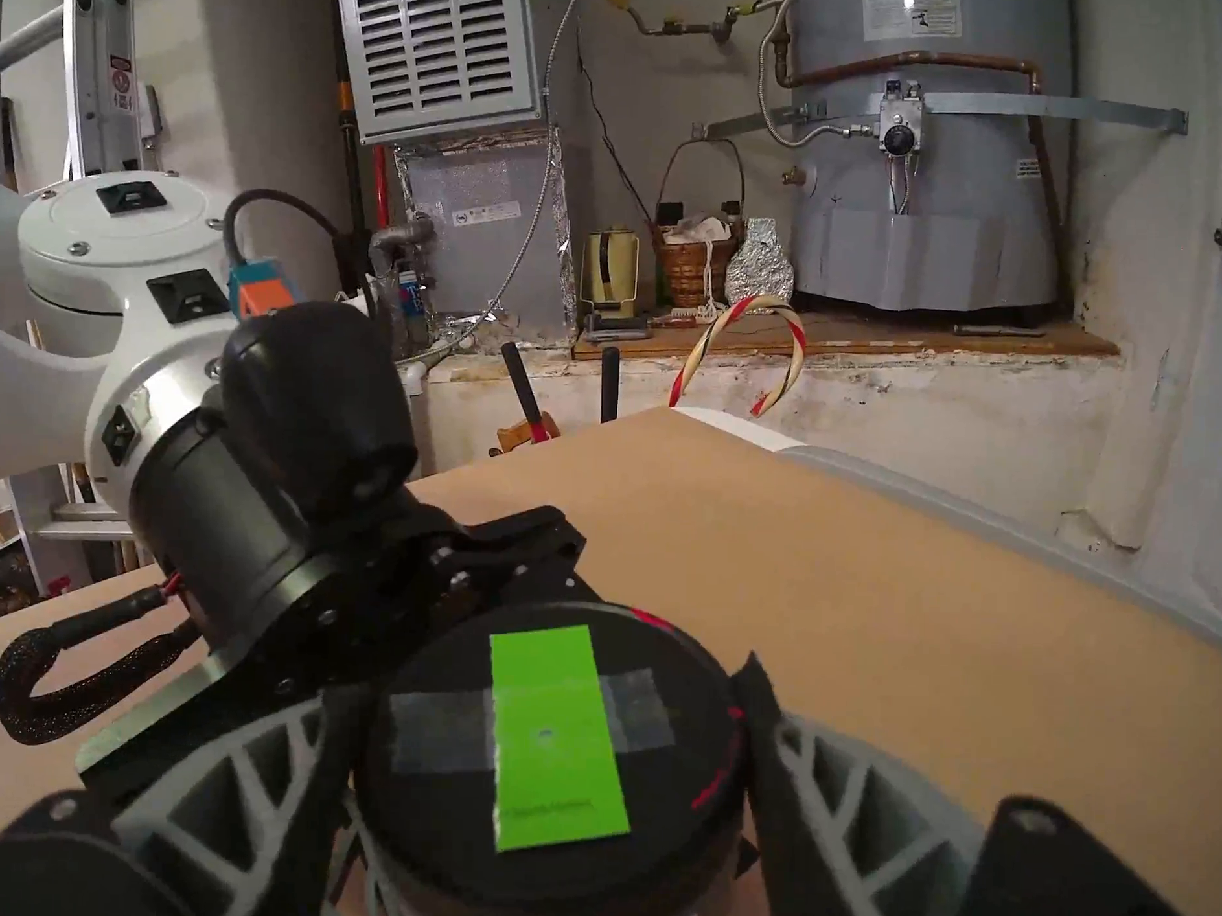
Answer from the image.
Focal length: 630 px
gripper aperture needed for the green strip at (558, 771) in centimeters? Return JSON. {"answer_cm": 1.9}
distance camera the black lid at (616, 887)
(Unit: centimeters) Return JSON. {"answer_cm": 8.4}
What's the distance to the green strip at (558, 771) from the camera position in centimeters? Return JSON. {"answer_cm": 9.9}
